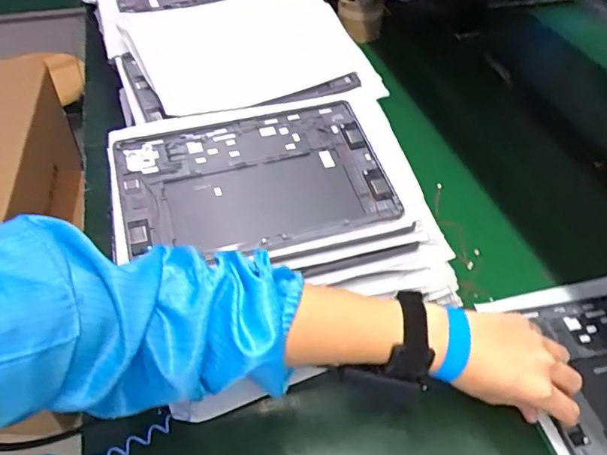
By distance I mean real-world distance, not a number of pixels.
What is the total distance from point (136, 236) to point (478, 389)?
316mm

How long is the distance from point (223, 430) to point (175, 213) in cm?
20.1

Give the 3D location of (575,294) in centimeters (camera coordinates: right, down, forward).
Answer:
(29.4, 7.3, 57.5)

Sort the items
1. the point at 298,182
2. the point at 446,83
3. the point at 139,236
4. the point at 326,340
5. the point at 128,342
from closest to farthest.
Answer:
1. the point at 128,342
2. the point at 326,340
3. the point at 139,236
4. the point at 298,182
5. the point at 446,83

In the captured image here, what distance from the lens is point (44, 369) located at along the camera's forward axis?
0.995 ft

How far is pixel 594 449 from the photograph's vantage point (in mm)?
456

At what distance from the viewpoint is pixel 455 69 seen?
3.981ft

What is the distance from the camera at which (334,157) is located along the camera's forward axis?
544mm

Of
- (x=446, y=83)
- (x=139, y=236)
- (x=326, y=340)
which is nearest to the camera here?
(x=326, y=340)

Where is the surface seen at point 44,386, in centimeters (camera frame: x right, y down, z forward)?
(-15.0, 9.2, 30.7)

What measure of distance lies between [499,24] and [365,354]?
0.950m

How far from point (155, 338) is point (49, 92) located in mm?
984

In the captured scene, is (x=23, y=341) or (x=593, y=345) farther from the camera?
(x=593, y=345)

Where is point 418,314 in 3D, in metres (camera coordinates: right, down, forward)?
(0.090, 0.069, 0.419)

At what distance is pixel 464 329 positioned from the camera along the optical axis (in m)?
0.434

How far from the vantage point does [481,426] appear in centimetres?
47.7

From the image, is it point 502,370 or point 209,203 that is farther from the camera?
point 209,203

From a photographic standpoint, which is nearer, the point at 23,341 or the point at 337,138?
the point at 23,341

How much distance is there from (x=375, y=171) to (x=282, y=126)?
11.4 cm

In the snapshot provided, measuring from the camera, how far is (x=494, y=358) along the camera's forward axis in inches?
16.58

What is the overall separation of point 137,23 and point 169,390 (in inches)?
22.79

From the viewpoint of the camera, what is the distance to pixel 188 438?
0.465m

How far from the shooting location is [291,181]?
523 mm
